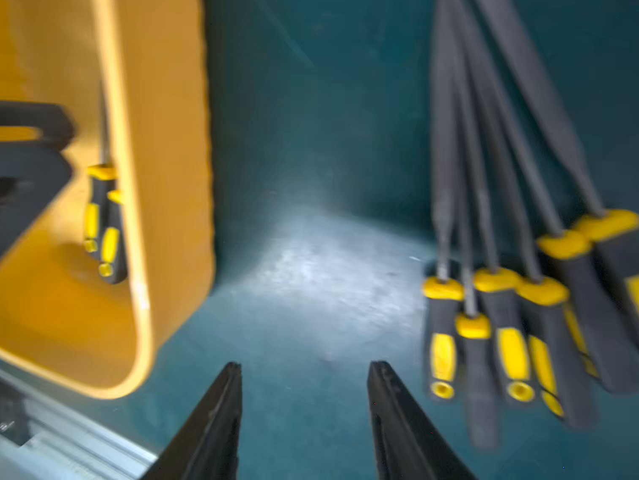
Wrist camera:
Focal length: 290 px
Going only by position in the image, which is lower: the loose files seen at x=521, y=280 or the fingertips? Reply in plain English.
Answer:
In the image, the fingertips appear lower than the loose files seen at x=521, y=280.
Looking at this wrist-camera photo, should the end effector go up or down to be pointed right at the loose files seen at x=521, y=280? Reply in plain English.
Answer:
In the camera picture, the vertical way to aim at the loose files seen at x=521, y=280 is up.
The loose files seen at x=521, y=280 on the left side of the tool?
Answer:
Nope
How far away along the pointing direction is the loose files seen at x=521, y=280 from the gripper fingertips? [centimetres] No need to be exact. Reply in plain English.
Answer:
The forward offset of the loose files seen at x=521, y=280 from the gripper's fingertips along the approach axis is 4 centimetres.
